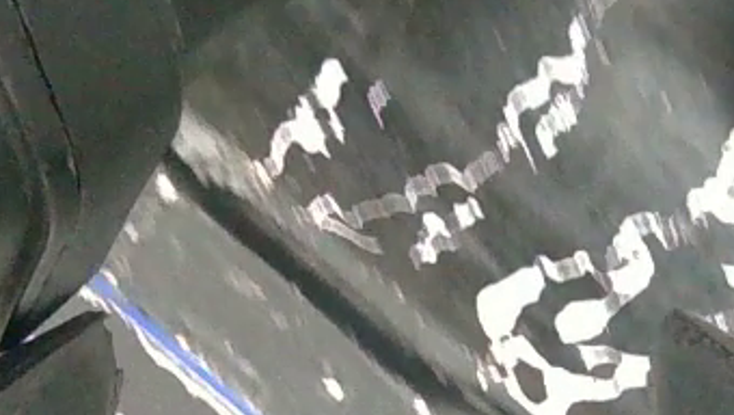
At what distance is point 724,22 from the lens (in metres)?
0.163

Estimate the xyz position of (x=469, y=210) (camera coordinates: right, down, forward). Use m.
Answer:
(0.024, 0.001, 0.217)

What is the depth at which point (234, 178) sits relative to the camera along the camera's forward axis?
254mm

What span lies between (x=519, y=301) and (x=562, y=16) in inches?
2.98

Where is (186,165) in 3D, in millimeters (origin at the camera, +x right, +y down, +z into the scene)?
(-50, -12, 262)

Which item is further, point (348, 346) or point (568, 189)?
point (348, 346)

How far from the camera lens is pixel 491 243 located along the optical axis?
0.219 m

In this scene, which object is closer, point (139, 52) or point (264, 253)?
point (139, 52)

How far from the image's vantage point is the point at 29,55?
11.2 cm

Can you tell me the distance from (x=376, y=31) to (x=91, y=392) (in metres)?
0.101

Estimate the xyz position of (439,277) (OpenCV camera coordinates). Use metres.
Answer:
(0.018, 0.018, 0.234)

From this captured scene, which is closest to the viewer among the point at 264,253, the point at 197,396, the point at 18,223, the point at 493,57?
the point at 18,223

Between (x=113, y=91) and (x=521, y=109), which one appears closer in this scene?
(x=113, y=91)

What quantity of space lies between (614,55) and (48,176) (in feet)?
0.355

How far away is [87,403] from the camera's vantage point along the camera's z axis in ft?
0.441

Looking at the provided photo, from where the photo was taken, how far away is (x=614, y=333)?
0.709ft

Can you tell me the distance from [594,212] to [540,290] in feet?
0.093

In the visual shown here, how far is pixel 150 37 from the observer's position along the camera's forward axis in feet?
0.422

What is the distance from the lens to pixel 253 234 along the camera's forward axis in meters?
0.265

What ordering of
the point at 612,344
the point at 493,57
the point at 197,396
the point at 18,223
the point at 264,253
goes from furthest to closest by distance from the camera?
the point at 197,396 → the point at 264,253 → the point at 612,344 → the point at 493,57 → the point at 18,223

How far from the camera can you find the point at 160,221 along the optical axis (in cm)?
28.2

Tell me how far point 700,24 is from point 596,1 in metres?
0.019

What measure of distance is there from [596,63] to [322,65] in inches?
2.54
